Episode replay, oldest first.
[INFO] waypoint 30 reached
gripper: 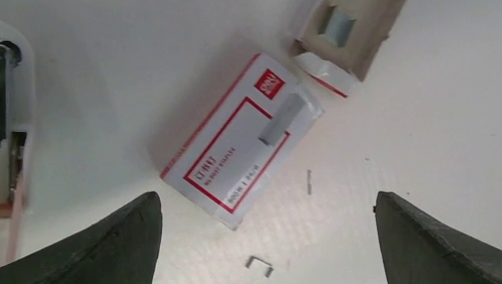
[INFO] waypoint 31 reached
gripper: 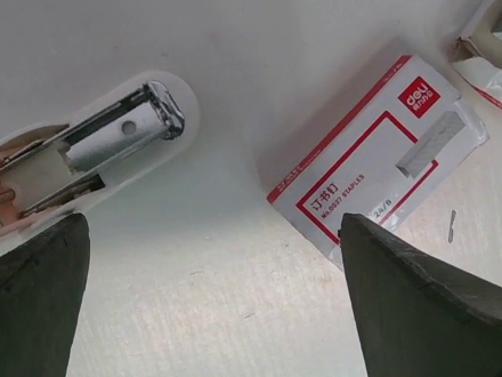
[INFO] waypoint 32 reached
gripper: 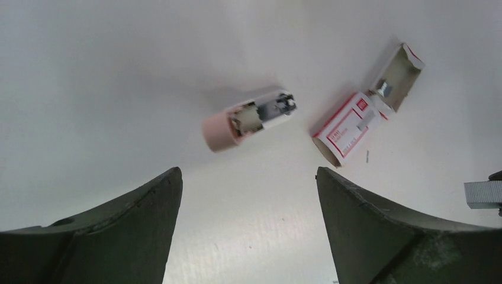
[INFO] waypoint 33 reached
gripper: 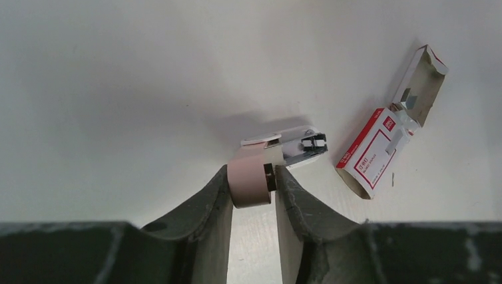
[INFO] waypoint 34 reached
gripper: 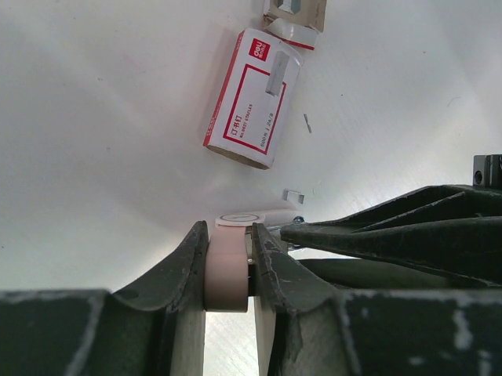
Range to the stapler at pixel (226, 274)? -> Approximately 110 millimeters.
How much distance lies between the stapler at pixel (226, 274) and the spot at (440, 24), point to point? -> About 281 millimeters apart.
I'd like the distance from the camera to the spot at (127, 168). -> The depth is 164 millimeters.
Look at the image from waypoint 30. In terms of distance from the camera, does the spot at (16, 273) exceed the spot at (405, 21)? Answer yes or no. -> no
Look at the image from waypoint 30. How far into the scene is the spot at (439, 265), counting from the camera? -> About 90 millimeters.
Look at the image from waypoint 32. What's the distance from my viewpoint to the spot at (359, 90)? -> Approximately 261 millimeters.
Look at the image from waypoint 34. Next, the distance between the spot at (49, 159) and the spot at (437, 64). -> It's about 286 millimeters.
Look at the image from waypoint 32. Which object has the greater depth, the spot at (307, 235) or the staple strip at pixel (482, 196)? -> It's the spot at (307, 235).
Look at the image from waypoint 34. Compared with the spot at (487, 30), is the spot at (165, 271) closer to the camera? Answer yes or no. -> yes
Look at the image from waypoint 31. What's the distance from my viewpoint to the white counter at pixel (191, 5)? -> Maybe 155 millimeters.
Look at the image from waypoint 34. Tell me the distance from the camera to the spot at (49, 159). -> Somewhere near 147 millimeters.
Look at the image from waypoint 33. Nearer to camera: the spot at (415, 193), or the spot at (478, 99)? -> Going with the spot at (415, 193).
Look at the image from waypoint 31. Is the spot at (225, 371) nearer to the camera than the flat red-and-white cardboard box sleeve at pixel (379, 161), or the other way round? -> The flat red-and-white cardboard box sleeve at pixel (379, 161), I think.
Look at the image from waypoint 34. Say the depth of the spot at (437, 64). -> It's 277 millimeters away.
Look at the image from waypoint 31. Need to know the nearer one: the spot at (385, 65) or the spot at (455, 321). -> Pretty sure it's the spot at (455, 321).
